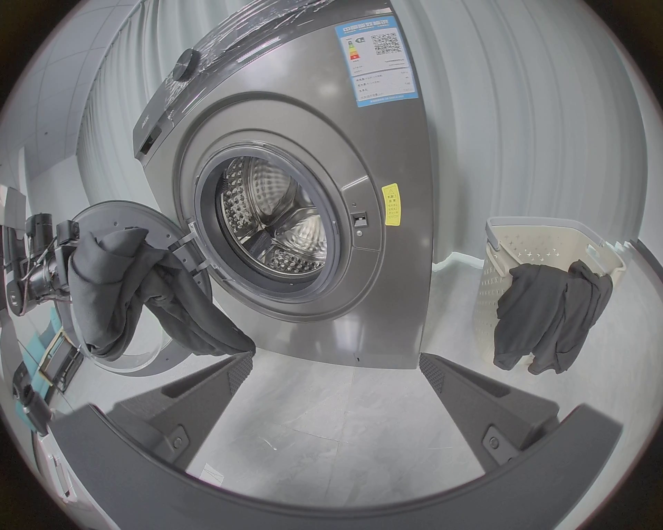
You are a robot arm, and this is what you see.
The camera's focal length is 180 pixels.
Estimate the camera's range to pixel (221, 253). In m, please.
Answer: Around 0.390 m.
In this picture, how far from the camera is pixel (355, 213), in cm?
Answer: Around 24.1 cm.
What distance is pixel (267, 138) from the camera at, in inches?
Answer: Roughly 8.3 in.
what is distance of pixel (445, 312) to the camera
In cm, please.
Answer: Approximately 58.6 cm.
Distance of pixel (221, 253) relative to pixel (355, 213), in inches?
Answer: I'd say 13.3 in.
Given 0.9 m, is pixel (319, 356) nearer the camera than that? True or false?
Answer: true
